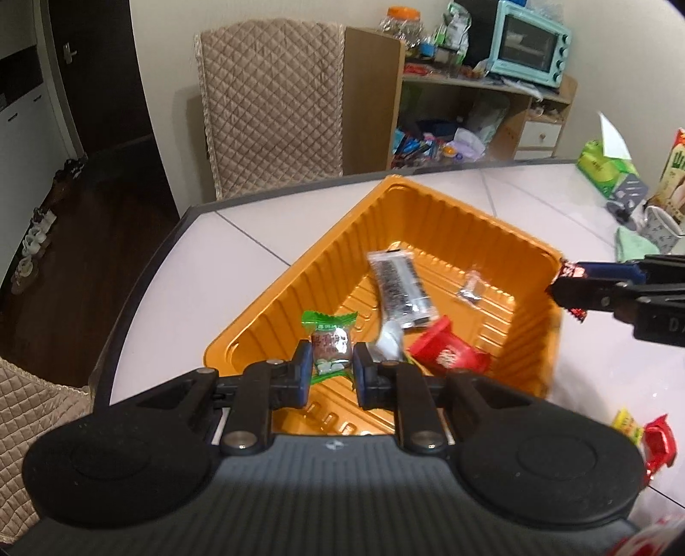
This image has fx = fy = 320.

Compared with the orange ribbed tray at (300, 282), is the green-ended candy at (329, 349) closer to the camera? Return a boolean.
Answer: True
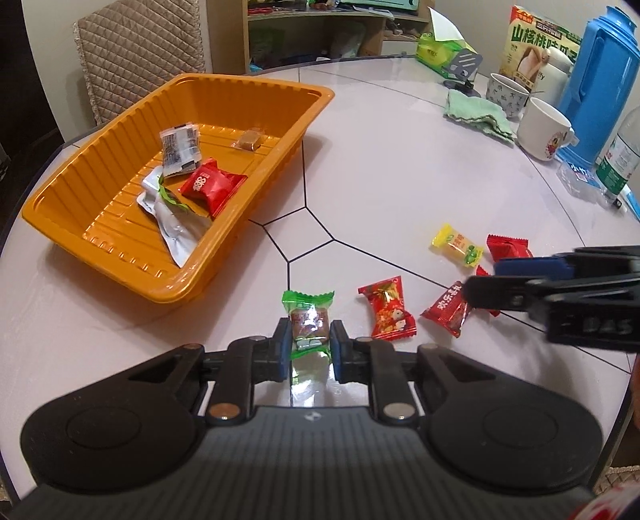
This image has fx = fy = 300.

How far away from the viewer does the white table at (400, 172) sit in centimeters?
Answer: About 31.1 cm
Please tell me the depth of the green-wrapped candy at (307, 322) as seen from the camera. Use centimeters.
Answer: About 14.7 cm
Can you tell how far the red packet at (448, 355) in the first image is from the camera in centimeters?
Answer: About 23.8 cm
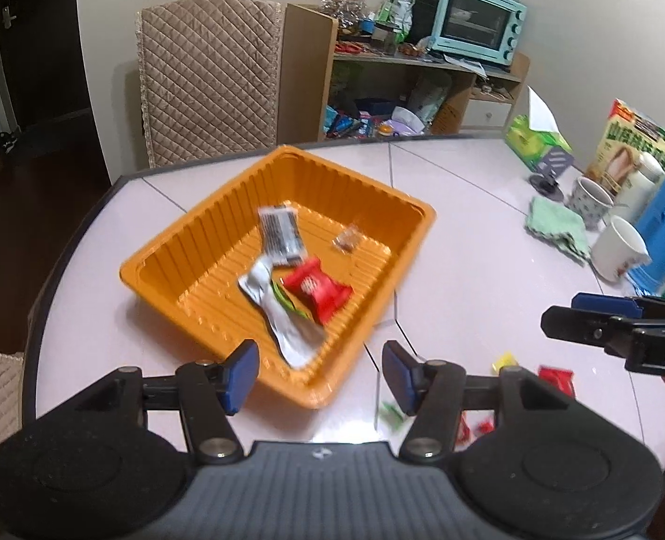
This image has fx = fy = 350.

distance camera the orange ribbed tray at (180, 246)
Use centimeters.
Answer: About 32.2 cm
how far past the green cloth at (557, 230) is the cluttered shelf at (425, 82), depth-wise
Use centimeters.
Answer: About 76.7 cm
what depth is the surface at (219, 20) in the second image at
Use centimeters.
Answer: About 81.4 cm
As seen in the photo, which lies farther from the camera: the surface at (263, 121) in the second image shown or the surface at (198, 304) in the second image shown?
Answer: The surface at (263, 121) in the second image shown
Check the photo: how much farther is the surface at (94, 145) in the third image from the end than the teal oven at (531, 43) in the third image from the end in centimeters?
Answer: About 121.5 cm
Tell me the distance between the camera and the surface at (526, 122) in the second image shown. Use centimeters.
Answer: About 35.3 cm
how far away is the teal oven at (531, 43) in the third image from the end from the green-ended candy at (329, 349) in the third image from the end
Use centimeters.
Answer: About 136.8 cm
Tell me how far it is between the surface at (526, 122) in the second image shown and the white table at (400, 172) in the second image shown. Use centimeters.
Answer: About 27.8 cm
